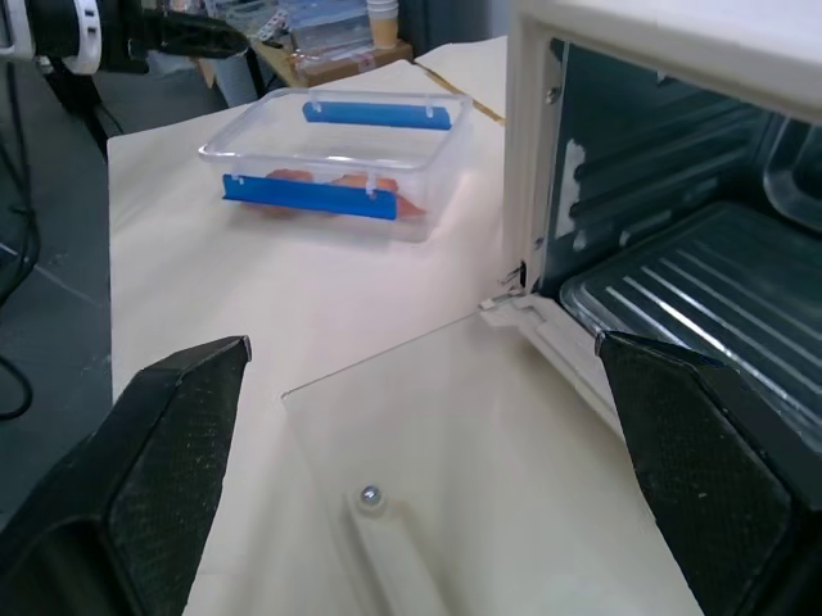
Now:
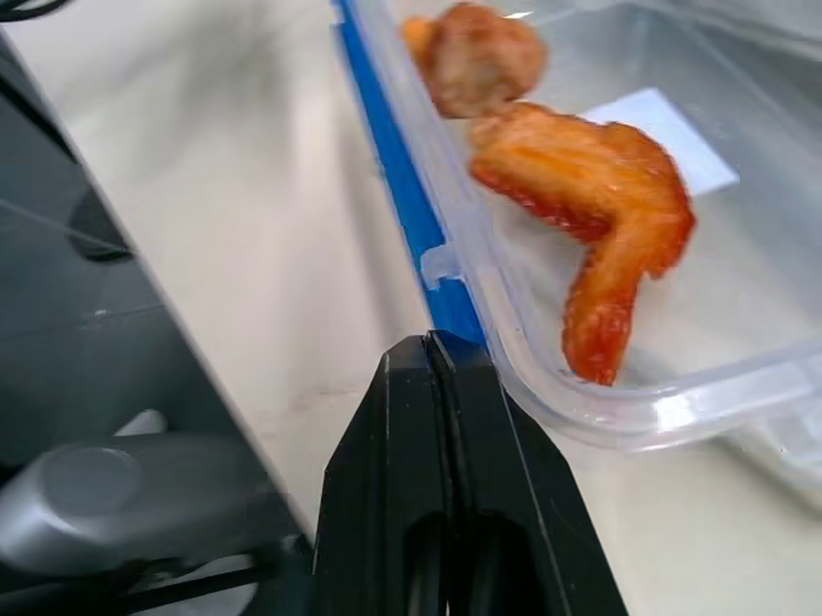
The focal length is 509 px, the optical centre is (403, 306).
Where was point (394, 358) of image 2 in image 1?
on the gripper
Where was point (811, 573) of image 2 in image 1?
out of view
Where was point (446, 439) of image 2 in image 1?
on the gripper
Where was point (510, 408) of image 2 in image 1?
on the gripper
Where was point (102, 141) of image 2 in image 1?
[146, 282]
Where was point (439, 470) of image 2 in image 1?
on the gripper
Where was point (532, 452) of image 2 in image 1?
on the gripper
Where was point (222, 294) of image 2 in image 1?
hidden
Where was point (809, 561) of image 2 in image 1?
out of view
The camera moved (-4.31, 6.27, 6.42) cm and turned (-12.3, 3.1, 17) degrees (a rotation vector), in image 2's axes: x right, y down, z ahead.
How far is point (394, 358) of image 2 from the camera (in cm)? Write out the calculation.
Same point in image 1: it moves with the camera, so can't triangulate
Depth by eye: about 7.8 cm
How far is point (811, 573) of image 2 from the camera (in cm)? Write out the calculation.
Same point in image 1: out of view, so can't triangulate
Depth by eye: about 12.3 cm
